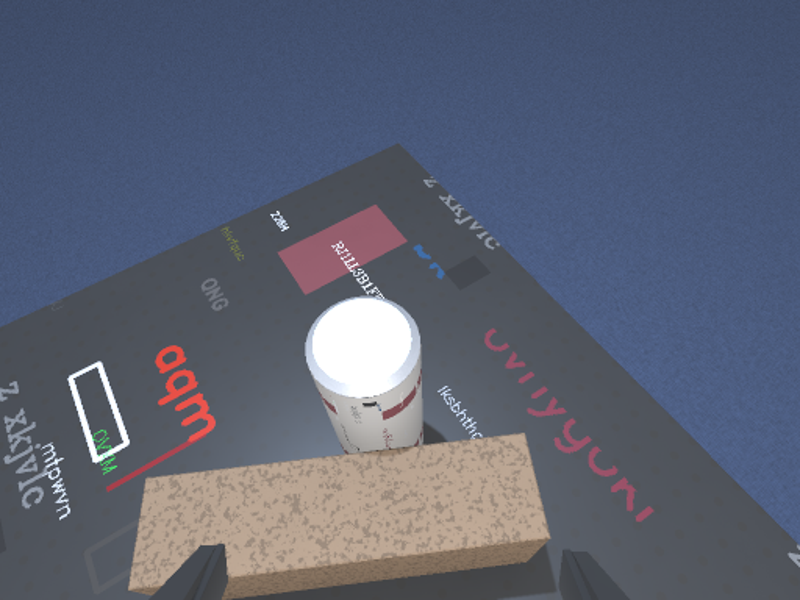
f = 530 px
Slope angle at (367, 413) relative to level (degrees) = 90
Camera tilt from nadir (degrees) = 34
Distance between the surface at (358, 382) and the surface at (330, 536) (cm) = 7.9
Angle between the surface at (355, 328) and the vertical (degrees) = 90
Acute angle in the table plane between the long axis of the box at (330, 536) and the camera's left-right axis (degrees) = 6
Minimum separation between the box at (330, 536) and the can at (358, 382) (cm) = 0.5
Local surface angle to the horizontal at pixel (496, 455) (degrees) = 0
